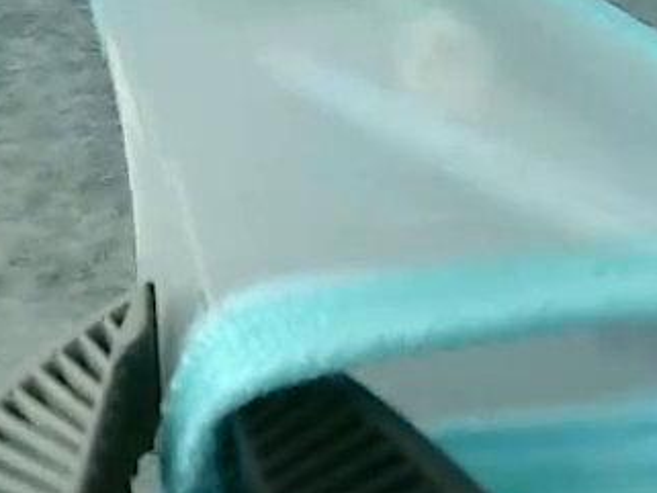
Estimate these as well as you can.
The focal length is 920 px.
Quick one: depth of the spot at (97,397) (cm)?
10

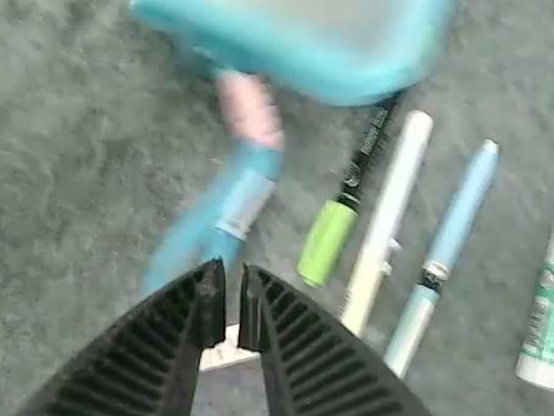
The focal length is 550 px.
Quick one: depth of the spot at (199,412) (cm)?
26

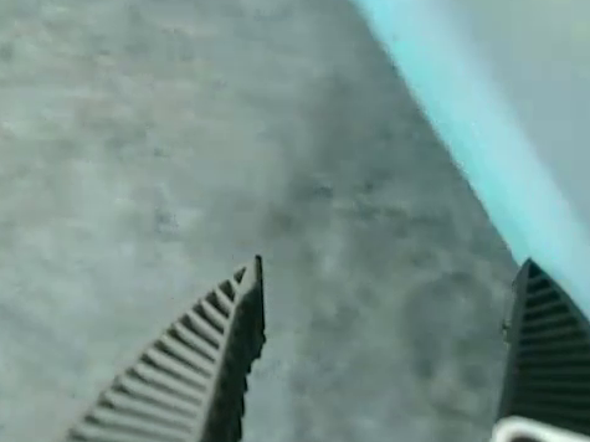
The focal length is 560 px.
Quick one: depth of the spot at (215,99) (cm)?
17

